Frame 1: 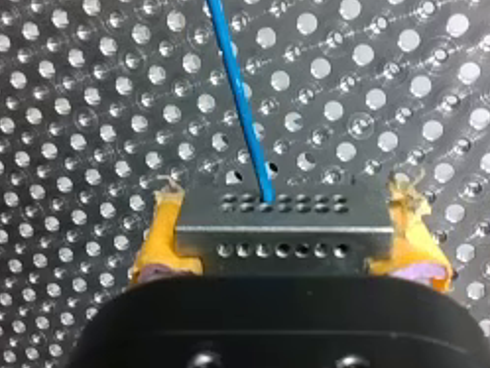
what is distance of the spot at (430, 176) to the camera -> 264 millimetres
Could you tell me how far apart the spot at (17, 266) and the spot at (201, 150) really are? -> 159 millimetres
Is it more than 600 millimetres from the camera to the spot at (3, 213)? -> No
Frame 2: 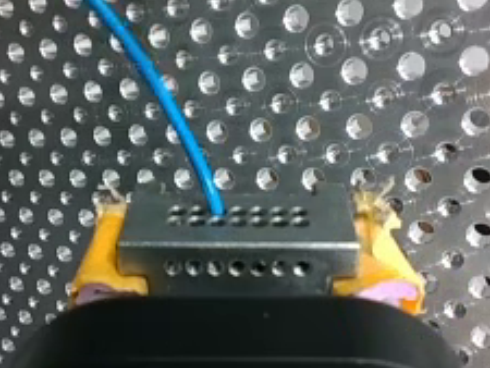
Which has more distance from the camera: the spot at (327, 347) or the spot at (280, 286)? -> The spot at (280, 286)
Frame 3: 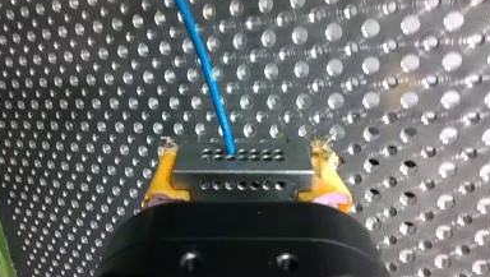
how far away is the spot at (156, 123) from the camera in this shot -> 298 millimetres
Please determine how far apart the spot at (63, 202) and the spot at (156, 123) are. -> 168 millimetres
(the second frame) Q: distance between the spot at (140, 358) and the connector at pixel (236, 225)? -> 46 millimetres
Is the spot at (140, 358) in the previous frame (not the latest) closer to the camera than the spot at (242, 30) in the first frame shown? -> Yes
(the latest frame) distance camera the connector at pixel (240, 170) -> 116 millimetres
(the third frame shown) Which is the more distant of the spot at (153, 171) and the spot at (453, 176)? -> The spot at (153, 171)
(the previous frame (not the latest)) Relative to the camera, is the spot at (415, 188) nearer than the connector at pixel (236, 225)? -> No
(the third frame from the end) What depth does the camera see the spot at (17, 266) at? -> 379 millimetres
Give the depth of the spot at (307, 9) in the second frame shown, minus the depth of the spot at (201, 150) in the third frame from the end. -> -69 millimetres
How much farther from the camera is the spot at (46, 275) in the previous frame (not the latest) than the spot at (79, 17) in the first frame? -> 46 millimetres
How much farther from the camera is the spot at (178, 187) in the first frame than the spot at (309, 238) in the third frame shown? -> 224 millimetres
